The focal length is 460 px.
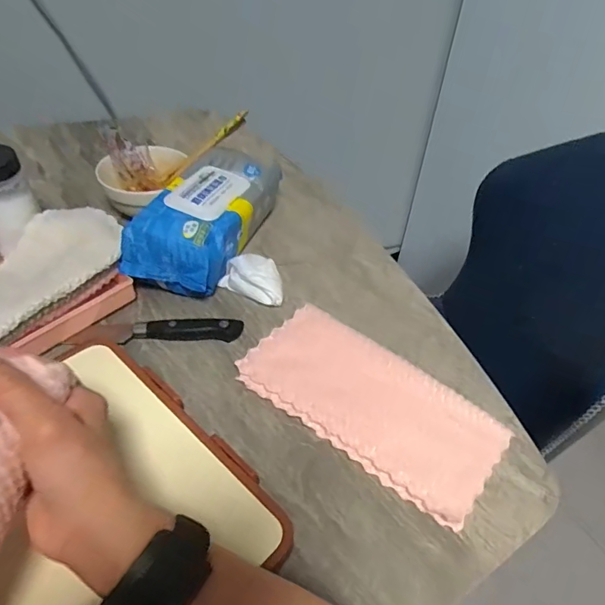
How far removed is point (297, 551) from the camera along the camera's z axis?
1.040ft

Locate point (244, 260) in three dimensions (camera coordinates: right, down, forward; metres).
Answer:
(-0.065, -0.047, 0.525)

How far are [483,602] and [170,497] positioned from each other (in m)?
0.995

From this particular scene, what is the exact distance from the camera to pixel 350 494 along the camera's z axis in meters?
0.354

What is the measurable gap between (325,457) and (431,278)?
95.6 centimetres

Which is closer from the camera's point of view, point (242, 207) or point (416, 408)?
point (416, 408)

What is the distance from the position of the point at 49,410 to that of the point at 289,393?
0.690 ft

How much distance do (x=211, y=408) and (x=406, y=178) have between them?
96.2cm

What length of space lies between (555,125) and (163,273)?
2.989ft

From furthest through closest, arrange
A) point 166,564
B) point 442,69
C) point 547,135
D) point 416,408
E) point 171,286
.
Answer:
point 442,69
point 547,135
point 171,286
point 416,408
point 166,564

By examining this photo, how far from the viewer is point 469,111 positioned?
3.665ft

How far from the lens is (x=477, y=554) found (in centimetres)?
32.4

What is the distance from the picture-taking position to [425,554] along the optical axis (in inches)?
12.66

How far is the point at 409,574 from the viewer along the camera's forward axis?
31.1 centimetres

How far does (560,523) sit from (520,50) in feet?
3.623

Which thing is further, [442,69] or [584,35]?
[442,69]

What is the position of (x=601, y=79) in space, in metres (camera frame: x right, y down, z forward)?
(0.578, -0.430, 0.886)

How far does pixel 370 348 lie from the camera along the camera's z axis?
0.442 metres

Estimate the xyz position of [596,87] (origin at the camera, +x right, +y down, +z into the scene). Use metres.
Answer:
(0.576, -0.419, 0.896)

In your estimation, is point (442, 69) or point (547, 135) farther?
point (442, 69)

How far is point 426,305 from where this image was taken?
20.19 inches

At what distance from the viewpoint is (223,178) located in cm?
53.5

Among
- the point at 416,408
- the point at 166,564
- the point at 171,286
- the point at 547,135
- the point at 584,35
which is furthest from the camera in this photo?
the point at 547,135
